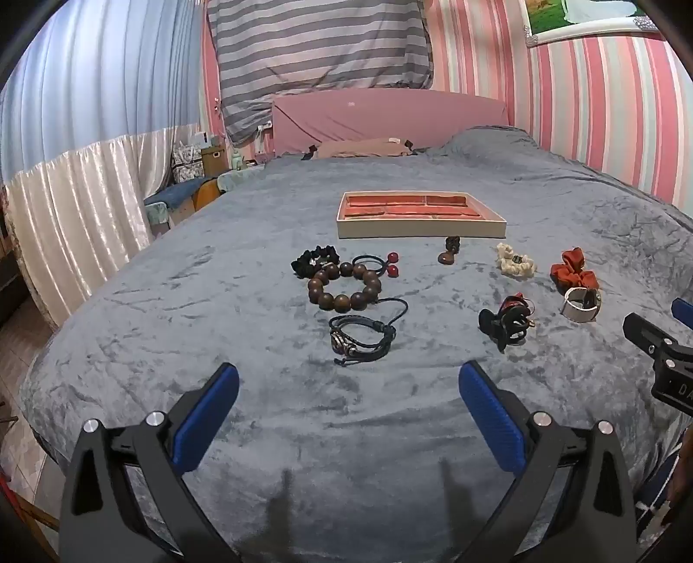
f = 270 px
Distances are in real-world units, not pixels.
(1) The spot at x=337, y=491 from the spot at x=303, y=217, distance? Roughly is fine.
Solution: 57 cm
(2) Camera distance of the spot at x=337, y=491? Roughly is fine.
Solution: 14 cm
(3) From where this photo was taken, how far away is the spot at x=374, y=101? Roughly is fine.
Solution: 176 cm
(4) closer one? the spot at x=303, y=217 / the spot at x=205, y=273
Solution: The spot at x=205, y=273
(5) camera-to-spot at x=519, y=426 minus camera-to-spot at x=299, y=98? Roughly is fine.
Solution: -171 cm
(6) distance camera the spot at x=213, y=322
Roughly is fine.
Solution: 30 cm
